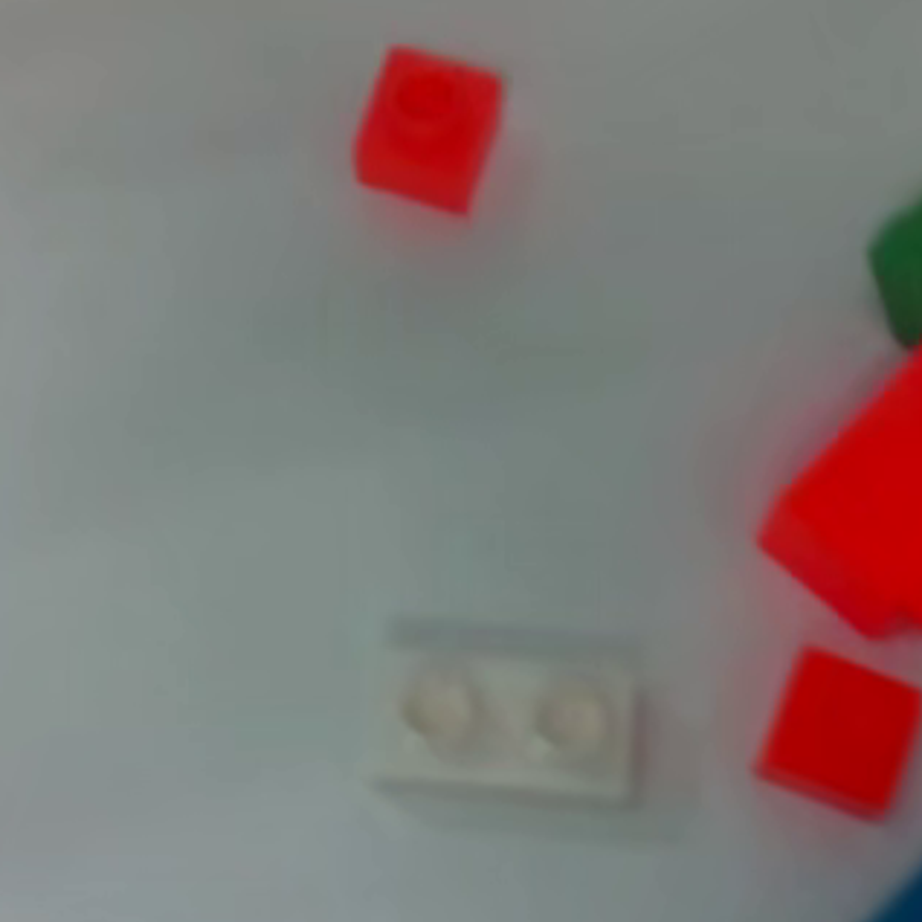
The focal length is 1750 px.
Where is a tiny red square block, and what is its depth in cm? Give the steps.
Position in the image: (430, 129)
Edge pixels: (408, 195), (449, 62)
Apparent size = √((449 - 408)² + (195 - 62)²) = 139 px
True size ≈ 1.8 cm
Distance from the camera = focal length · true size / apparent size = 1750 · 1.8 / 139 = 22.7 cm
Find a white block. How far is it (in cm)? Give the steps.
Position in the image: (488, 717)
Edge pixels: (376, 706), (636, 729)
Apparent size = √((636 - 376)² + (729 - 706)²) = 261 px
True size ≈ 3.2 cm
Distance from the camera = focal length · true size / apparent size = 1750 · 3.2 / 261 = 21.5 cm
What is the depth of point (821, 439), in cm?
22.5
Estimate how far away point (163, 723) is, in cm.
21.8
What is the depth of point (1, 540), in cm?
22.5
